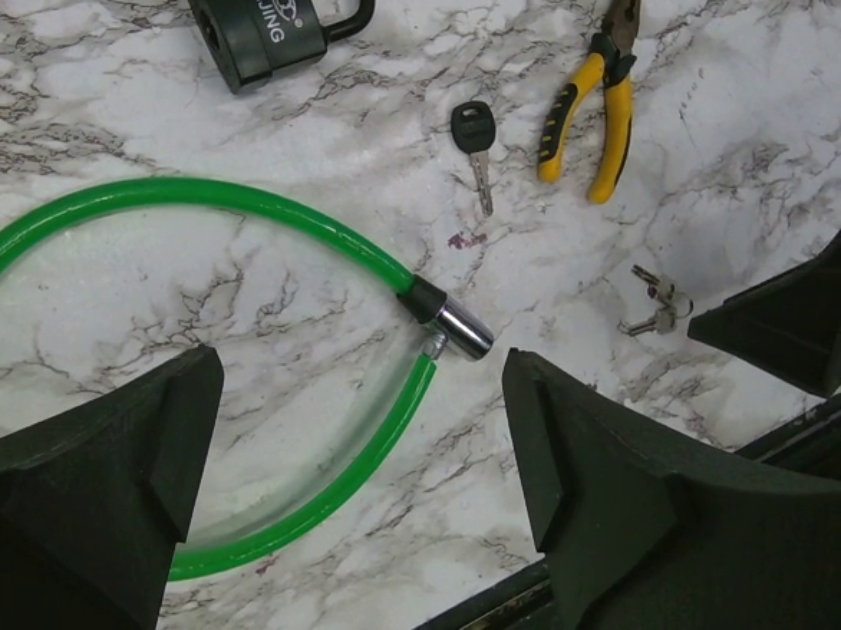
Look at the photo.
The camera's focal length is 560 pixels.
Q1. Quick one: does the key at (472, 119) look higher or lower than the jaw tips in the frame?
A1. The key at (472, 119) is higher in the frame.

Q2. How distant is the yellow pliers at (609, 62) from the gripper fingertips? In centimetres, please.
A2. Measured at the fingertips, my distance to the yellow pliers at (609, 62) is 28.5 cm.

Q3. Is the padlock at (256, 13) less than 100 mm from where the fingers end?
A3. no

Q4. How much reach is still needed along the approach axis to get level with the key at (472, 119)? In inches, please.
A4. The forward distance from the fingertips along the approach axis to the key at (472, 119) is 7.7 in.

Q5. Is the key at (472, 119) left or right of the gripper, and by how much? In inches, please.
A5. The left/right gap between the gripper fingers and the key at (472, 119) measures 2.2 in to the right.

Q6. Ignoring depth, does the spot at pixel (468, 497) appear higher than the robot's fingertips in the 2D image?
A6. No.

